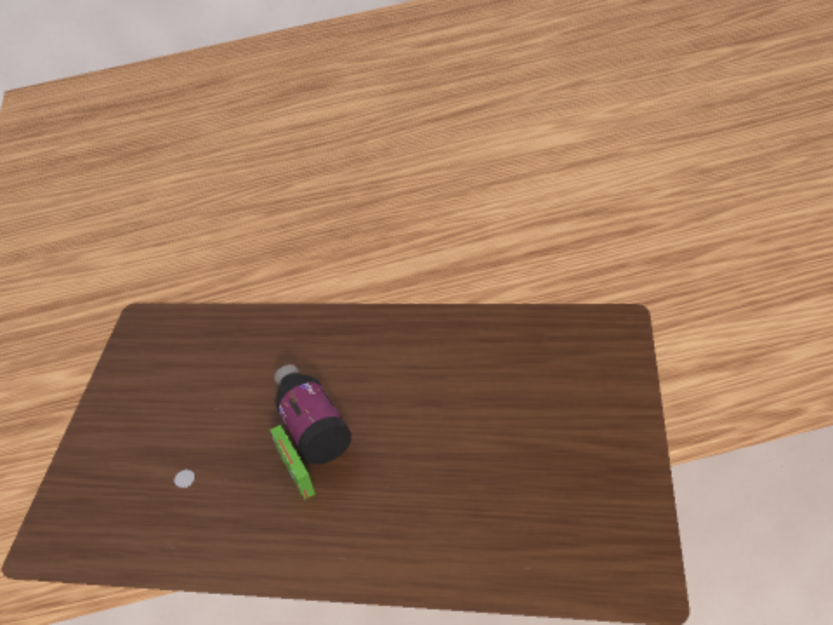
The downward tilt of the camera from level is 46°.
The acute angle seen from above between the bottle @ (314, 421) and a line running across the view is 61°.
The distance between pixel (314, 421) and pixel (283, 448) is 4.5 centimeters.
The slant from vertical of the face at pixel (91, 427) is 90°.
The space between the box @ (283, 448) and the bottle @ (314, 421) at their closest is 0.6 centimeters.
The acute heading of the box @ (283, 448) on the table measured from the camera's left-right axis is 60°.
